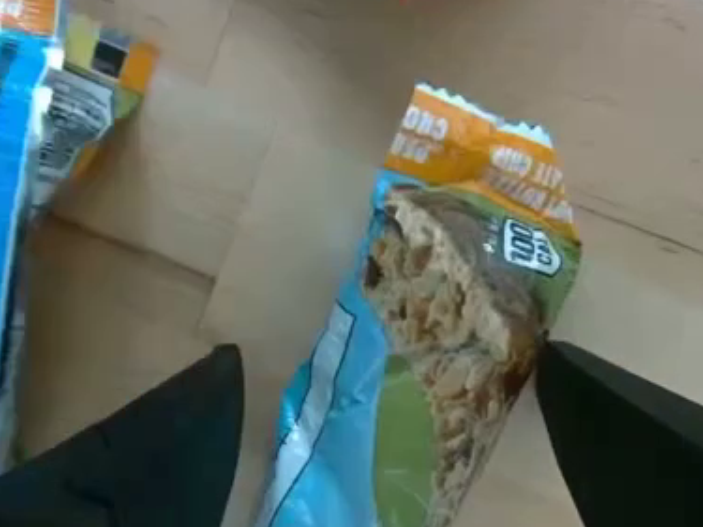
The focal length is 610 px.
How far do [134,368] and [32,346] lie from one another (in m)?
0.020

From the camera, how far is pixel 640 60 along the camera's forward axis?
9.1 centimetres

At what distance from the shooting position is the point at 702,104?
3.59 inches

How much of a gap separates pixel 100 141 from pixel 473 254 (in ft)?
0.205

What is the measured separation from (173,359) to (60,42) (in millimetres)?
54

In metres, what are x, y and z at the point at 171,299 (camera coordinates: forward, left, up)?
(0.107, 0.031, -0.006)

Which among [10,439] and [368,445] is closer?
[368,445]

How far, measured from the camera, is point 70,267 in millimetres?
107

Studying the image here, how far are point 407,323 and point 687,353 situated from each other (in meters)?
0.052

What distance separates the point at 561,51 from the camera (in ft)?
0.300

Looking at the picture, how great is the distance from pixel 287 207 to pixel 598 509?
66 mm

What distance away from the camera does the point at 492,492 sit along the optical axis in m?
0.108

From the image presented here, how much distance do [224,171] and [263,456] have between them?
52mm

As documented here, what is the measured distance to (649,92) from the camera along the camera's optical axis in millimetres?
91

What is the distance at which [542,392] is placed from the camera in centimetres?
10.4

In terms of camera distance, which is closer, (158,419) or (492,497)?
(158,419)

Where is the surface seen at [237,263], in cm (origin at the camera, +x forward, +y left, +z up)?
(10.4, 1.9, 0.0)

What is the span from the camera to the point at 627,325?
9.9 cm

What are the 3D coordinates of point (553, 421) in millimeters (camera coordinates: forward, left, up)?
(102, -34, -26)

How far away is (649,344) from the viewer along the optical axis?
0.100 metres

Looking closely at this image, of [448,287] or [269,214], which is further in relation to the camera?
[269,214]
